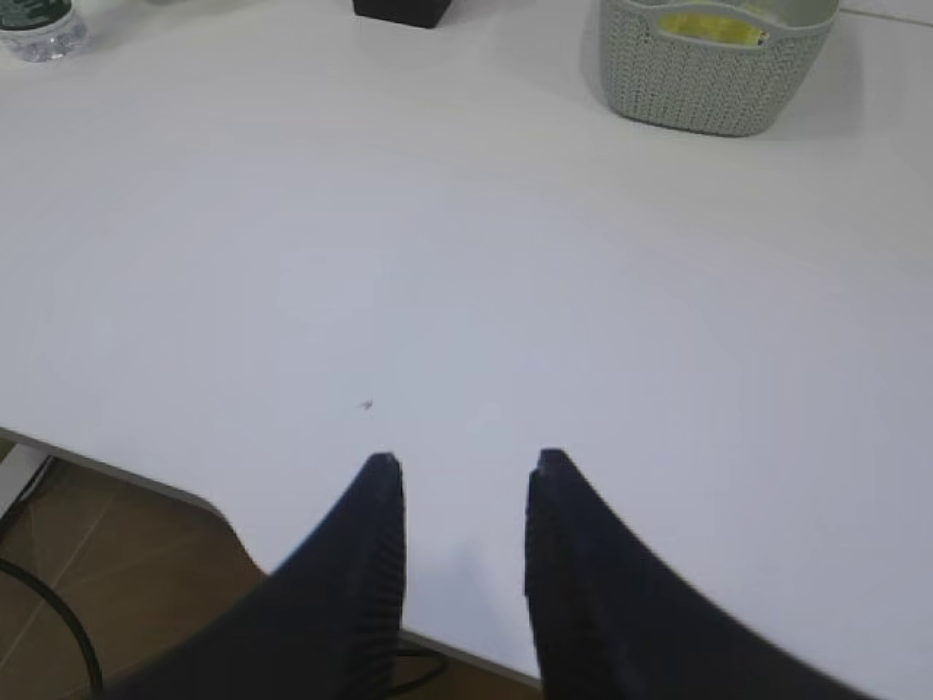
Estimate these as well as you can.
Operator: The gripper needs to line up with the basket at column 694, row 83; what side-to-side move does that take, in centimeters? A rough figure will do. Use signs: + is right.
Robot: 16
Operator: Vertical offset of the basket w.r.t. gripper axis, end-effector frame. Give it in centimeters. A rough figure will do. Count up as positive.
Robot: 2
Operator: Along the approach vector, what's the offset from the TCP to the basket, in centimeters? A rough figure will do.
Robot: 39
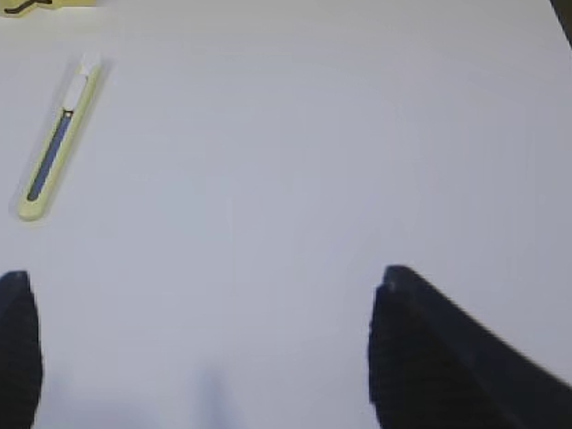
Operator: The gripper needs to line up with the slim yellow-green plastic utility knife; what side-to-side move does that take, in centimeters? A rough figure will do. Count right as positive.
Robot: -8
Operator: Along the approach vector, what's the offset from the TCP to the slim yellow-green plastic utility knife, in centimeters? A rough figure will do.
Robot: 26
